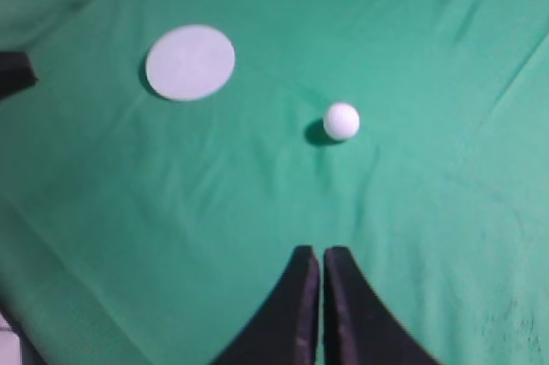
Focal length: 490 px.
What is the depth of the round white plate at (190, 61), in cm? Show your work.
True size ≈ 12.7 cm
Opposite edges: (146, 63), (234, 63)
Size in the image = 234 - 146 = 88 px
Depth = focal length · true size / size in the image = 490 · 12.7 / 88 = 70.7 cm
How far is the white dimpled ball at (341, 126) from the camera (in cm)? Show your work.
True size ≈ 4.2 cm
Opposite edges: (341, 102), (341, 140)
Size in the image = 140 - 102 = 38 px
Depth = focal length · true size / size in the image = 490 · 4.2 / 38 = 54.2 cm
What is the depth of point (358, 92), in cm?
60.1
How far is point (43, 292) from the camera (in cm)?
51.6
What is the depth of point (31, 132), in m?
0.66
